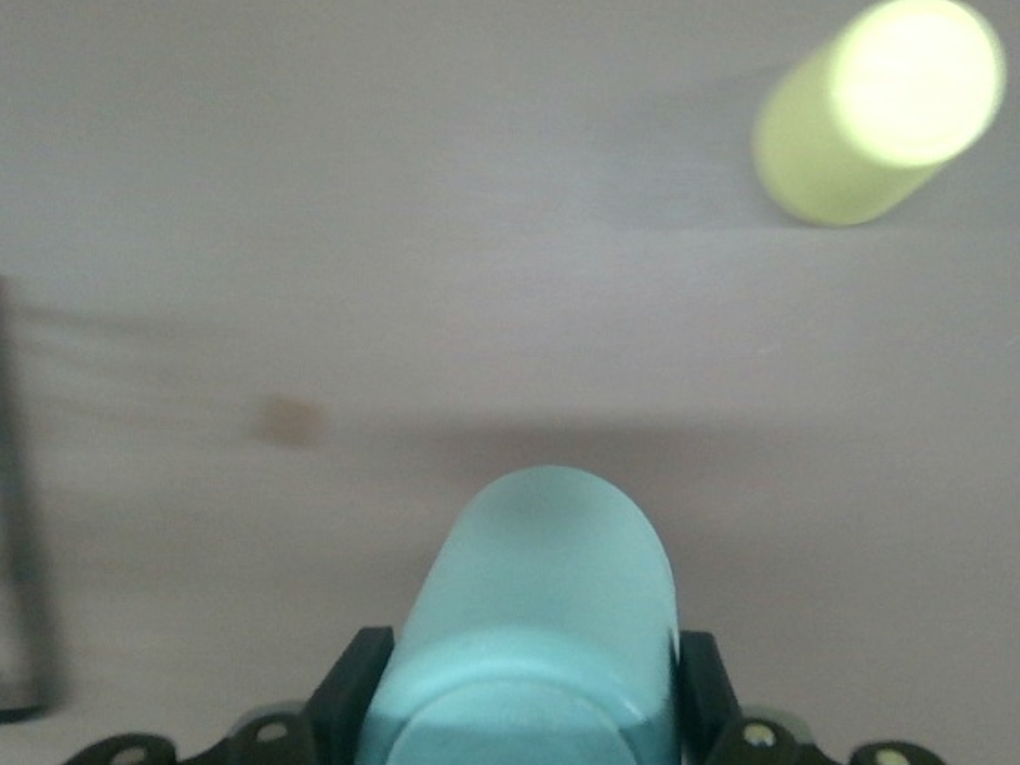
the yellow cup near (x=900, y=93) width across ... 6.0 cm
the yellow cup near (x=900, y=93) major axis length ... 10.4 cm
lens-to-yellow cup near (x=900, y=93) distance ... 23.8 cm
